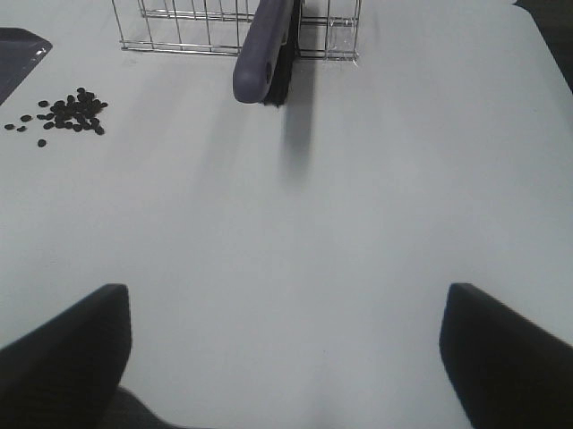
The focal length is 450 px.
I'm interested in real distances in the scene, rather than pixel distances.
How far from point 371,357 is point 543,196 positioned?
241mm

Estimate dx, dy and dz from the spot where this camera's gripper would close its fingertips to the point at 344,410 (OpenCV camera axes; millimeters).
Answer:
(39, 115, 192)

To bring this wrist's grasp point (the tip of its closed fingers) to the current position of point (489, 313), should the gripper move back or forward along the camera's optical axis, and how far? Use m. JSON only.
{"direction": "back", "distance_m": 0.021}

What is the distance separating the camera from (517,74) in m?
0.554

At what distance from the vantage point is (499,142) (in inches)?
18.89

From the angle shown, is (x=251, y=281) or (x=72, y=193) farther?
(x=72, y=193)

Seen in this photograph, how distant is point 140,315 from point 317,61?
373 millimetres

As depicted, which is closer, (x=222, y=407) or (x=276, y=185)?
(x=222, y=407)

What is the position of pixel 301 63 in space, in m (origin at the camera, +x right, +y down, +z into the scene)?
(0.018, -0.169, 0.560)

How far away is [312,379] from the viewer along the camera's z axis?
325 millimetres

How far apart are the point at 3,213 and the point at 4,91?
7.20 inches

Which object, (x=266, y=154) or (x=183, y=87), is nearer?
(x=266, y=154)

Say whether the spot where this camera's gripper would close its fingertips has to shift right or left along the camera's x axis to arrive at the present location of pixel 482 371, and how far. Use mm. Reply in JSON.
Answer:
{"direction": "right", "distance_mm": 44}

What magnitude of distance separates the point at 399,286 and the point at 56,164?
34.7 cm

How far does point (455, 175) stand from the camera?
1.472 ft

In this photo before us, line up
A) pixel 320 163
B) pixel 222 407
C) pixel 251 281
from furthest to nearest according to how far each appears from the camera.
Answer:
pixel 320 163 > pixel 251 281 > pixel 222 407

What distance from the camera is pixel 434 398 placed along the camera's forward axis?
0.319 m

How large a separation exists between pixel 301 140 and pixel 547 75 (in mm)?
327

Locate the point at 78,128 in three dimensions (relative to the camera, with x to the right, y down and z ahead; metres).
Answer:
(-0.220, -0.075, 0.477)

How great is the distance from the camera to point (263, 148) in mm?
466

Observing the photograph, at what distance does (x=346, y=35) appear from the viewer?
602 mm

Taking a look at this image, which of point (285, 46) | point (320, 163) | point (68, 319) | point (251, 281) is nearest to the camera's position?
point (68, 319)

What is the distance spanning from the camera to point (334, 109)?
0.508 meters

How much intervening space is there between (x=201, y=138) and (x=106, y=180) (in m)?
0.104

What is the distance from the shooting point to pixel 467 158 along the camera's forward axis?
464 millimetres

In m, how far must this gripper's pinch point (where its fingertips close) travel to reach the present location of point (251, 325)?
0.239

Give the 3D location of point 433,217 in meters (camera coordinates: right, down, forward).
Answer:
(0.136, 0.017, 0.416)
